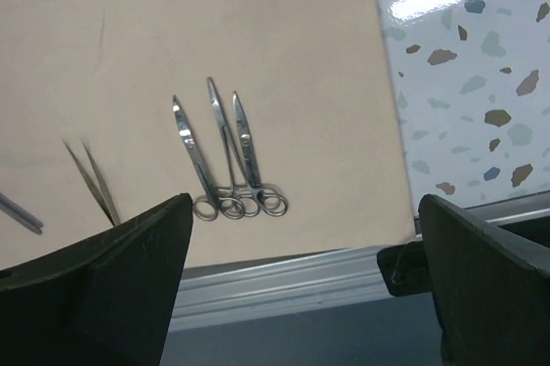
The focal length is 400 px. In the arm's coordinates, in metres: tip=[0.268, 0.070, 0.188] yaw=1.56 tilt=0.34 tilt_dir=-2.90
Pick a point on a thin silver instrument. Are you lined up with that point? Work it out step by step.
Thin silver instrument: at (228, 205)
Going straight down, the gripper lands at: (328, 58)
Error right in the picture ≈ -0.095 m
Error up in the picture ≈ -0.153 m
Picture right, in the arm's axes = (cos(yaw), sin(yaw)) = (cos(1.56), sin(1.56)) = (0.011, 1.000)
Picture up, in the arm's axes = (-sin(yaw), cos(yaw)) = (-1.000, 0.011)
Move = error right × picture right + error up × picture up = -0.095 × (0.011, 1.000) + (-0.153) × (-1.000, 0.011) = (0.152, -0.097) m
New position = tip + move = (0.268, 0.070) + (0.152, -0.097) = (0.420, -0.027) m
Length of the move = √(0.152² + (-0.097)²) = 0.180 m
Lined up (within 0.02 m)? 0.180 ≥ 0.02, so no
